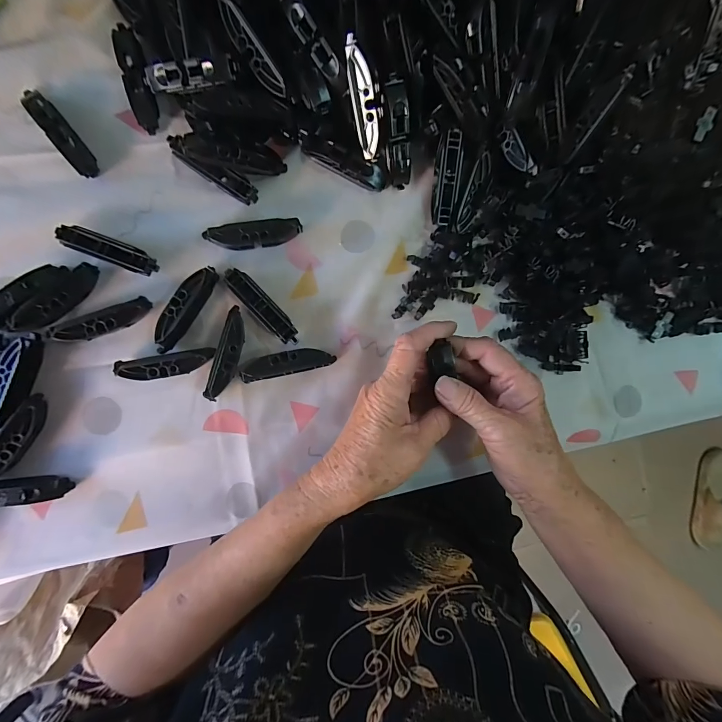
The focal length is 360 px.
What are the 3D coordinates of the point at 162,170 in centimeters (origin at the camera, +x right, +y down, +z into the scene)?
(-17.2, -16.4, 30.9)

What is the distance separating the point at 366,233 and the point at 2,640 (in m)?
0.70

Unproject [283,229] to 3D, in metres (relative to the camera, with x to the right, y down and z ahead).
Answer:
(-0.067, -0.113, 0.307)

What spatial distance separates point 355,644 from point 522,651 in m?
0.11

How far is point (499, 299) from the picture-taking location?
1.124ft

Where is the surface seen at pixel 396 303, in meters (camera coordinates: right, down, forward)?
(0.033, -0.054, 0.332)

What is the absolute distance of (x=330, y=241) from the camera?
1.073ft

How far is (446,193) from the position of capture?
0.32m

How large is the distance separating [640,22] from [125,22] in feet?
1.40

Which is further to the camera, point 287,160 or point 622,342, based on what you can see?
point 622,342

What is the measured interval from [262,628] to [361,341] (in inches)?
8.97

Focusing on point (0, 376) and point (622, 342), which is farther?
point (622, 342)

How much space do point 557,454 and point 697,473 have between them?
1.12 meters

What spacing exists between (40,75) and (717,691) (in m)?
0.68

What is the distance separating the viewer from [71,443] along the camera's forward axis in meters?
0.31

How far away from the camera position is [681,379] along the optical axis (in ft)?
1.17

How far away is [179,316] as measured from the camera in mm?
301

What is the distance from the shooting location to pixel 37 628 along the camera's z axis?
491 mm

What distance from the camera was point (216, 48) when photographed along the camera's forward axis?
0.919 ft

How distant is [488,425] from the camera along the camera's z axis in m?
0.25
